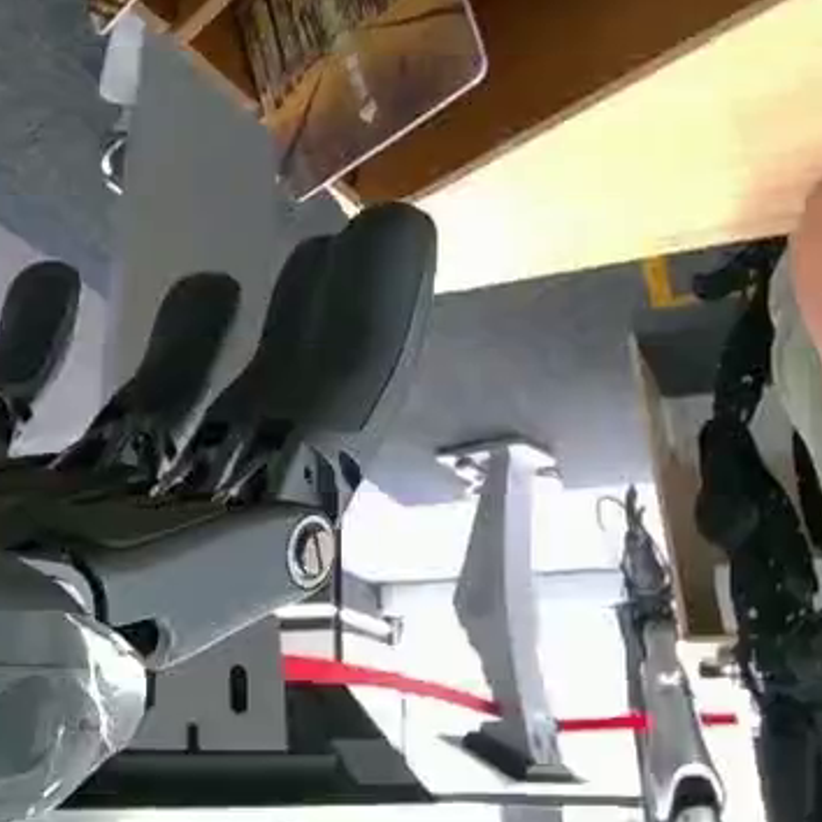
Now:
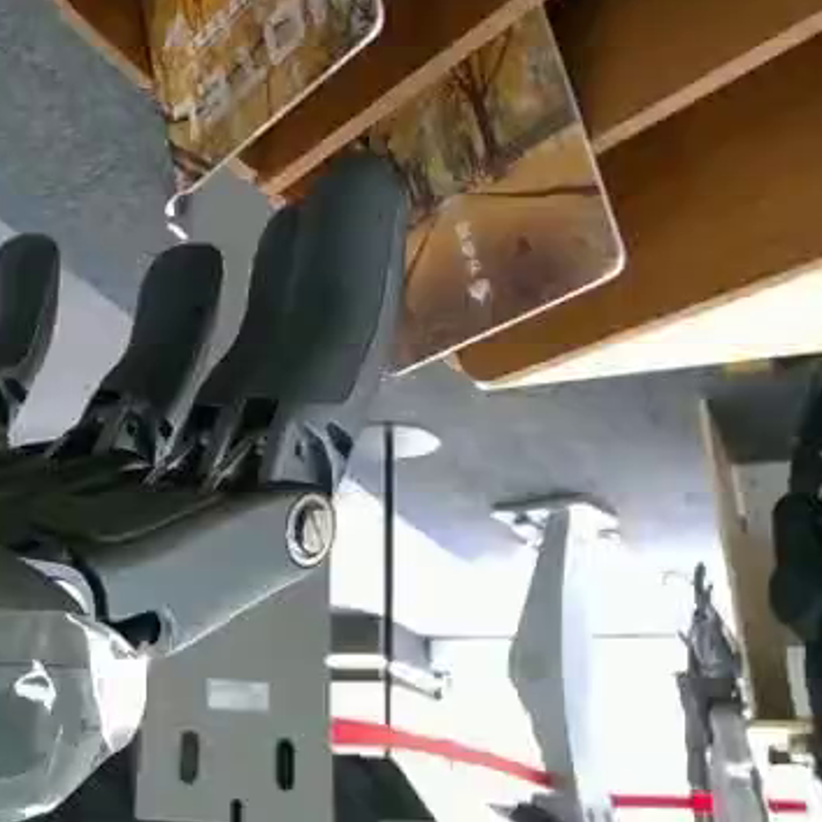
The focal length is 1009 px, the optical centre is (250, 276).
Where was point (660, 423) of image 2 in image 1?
[591, 362]
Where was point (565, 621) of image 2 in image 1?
[507, 558]
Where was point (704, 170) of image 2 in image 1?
out of view
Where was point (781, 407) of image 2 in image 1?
[705, 339]
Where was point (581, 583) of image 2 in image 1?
[522, 522]
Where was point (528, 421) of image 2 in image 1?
[468, 365]
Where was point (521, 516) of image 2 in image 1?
[463, 459]
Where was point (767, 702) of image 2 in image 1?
[698, 623]
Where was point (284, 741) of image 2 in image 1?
[237, 668]
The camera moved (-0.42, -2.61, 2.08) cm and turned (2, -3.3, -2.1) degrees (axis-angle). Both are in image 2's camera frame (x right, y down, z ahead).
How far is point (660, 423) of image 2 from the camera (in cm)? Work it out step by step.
Same point in image 1: (591, 362)
Lens distortion: small
Corrected for the turn = (591, 362) rotated by (-2, 3.3, 2.1) degrees = (654, 414)
Shift in y = 414 − 423 = -9 px, too small to triangulate
Depth ≈ 259.5 cm
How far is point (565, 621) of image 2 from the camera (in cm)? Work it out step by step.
Same point in image 1: (507, 558)
Lens distortion: small
Corrected for the turn = (507, 558) rotated by (-2, 3.3, 2.1) degrees = (561, 612)
Shift in y = 612 − 621 = -9 px, too small to triangulate
Depth ≈ 310.0 cm
